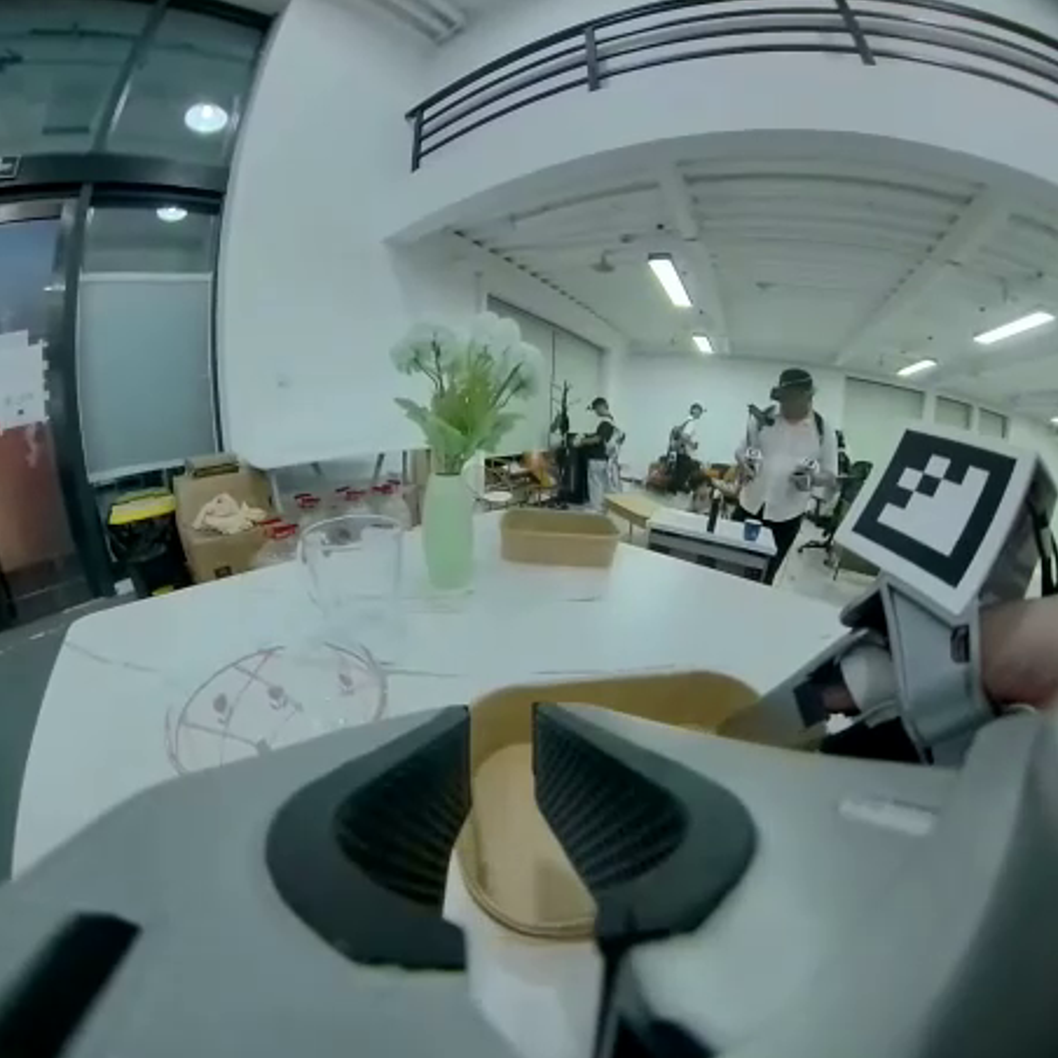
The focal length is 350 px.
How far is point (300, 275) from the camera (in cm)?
189.1
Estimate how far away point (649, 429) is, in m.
5.074
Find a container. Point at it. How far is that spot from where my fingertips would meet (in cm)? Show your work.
Where the fingertips would meet: at (516, 698), depth ≈ 11.0 cm
Container: at (537, 537), depth ≈ 44.6 cm
Forward = object depth - fingertip depth = 44.6 - 11.0 = 33.6 cm
Right of the fingertips ≈ 4.9 cm
Down from the fingertips ≈ -5.2 cm
Distance = sqrt(forward^2 + right^2 + down^2) = sqrt(33.6^2 + 4.9^2 + (-5.2)^2) = 34.4 cm
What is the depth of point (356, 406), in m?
2.467
